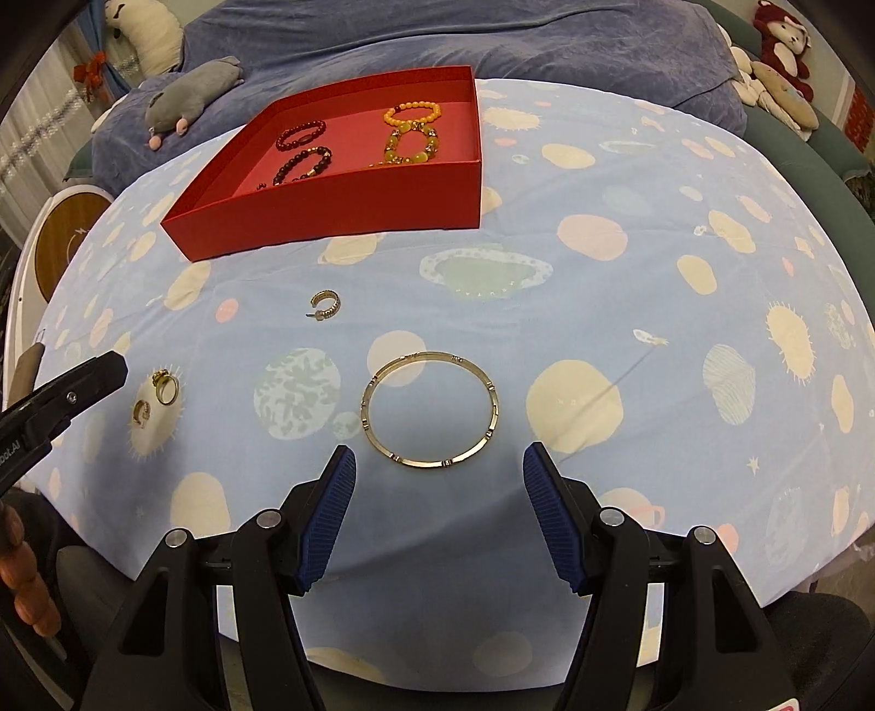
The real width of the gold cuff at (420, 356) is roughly 6.2 cm.
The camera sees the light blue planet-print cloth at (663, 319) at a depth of 15.8 cm.
